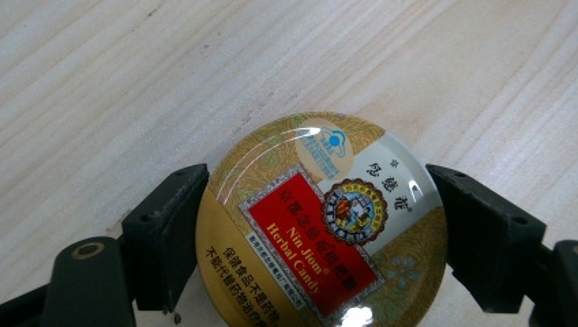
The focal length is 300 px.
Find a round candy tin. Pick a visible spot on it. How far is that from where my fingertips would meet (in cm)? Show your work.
Where the fingertips would meet: at (314, 183), depth ≈ 11.4 cm
Round candy tin: at (322, 235), depth ≈ 7.2 cm
Forward = object depth − fingertip depth = 7.2 − 11.4 = -4.2 cm
Right of the fingertips ≈ -0.1 cm
Down from the fingertips ≈ 1.0 cm
Straight-line distance = √(forward² + right² + down²) = √((-4.2)² + (-0.1)² + 1.0²) = 4.3 cm
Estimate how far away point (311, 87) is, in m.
0.114
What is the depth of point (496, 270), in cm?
6.7
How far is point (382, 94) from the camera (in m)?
0.113
